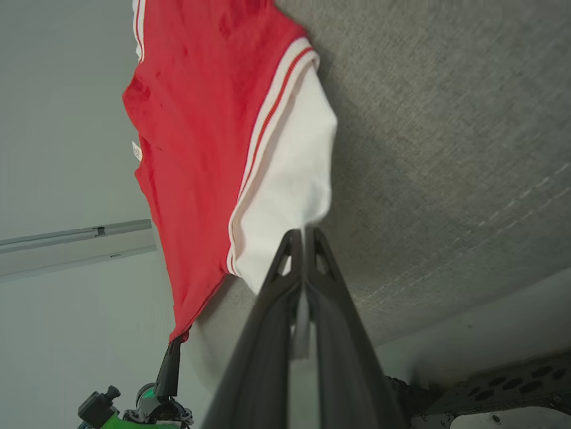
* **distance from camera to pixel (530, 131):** 8.5 cm
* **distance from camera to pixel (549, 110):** 8.0 cm
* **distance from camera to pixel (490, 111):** 9.0 cm
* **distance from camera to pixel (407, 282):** 13.5 cm
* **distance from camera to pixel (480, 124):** 9.3 cm
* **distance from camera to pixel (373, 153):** 12.5 cm
